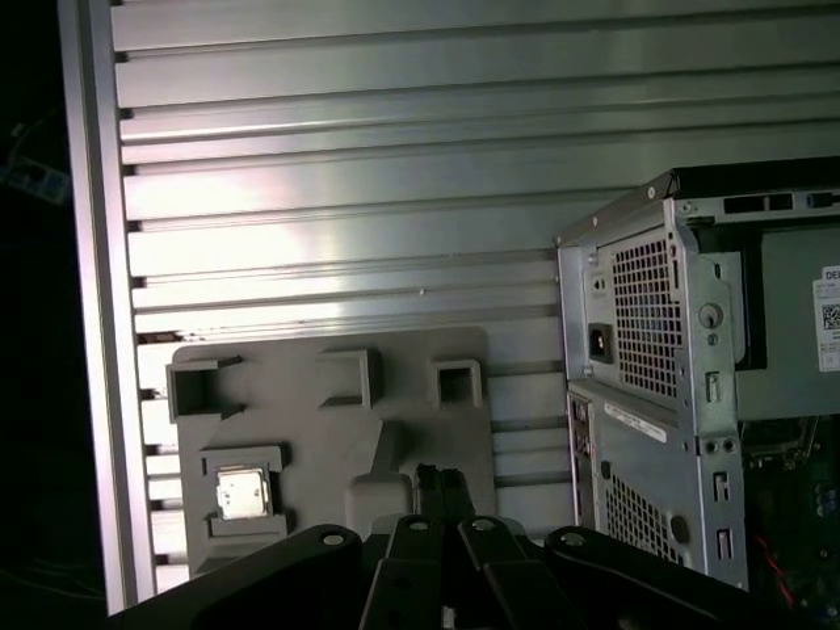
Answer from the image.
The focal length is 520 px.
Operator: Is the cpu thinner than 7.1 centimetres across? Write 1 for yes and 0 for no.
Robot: 1
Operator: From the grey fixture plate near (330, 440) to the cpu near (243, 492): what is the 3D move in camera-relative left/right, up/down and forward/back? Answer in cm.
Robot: left by 5.7, then down by 3.3, then back by 1.2
